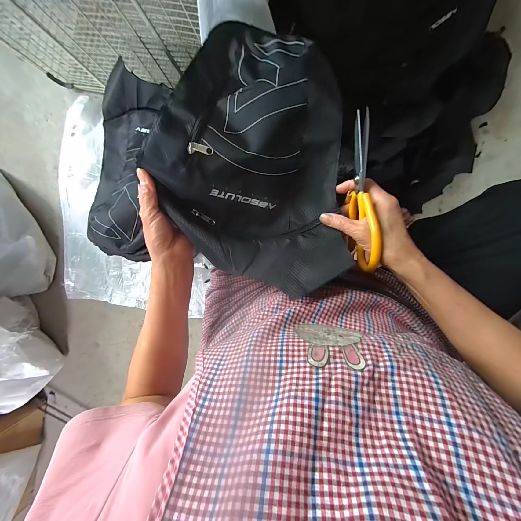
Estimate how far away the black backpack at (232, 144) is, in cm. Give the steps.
Opposite edges: (245, 24), (245, 276)
Actual span across the view ≈ 34.4 cm
Apparent span = 276 - 24 = 252 px
Focal length ≈ 230 px
Distance = focal length * actual span / apparent span = 230 * 34.4 / 252 = 31.4 cm
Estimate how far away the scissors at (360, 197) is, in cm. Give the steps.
Opposite edges: (357, 110), (373, 271)
Actual span across the view ≈ 21.4 cm
Apparent span = sqrt((373 - 357)^2 + (271 - 110)^2) = 162 px
Distance = focal length * actual span / apparent span = 230 * 21.4 / 162 = 30.4 cm
